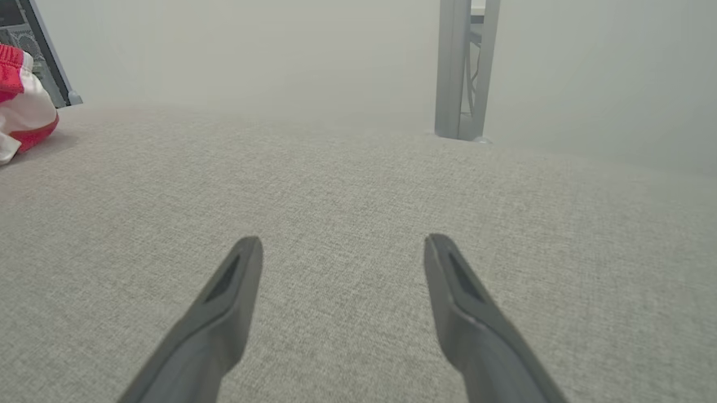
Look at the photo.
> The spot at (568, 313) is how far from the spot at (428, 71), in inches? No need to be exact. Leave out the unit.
19
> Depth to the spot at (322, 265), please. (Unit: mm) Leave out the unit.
185
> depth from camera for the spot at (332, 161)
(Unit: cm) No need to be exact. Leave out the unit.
28
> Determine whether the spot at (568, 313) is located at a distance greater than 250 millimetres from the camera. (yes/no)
No
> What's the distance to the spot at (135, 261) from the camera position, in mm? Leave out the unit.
195
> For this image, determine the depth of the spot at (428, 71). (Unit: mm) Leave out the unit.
589
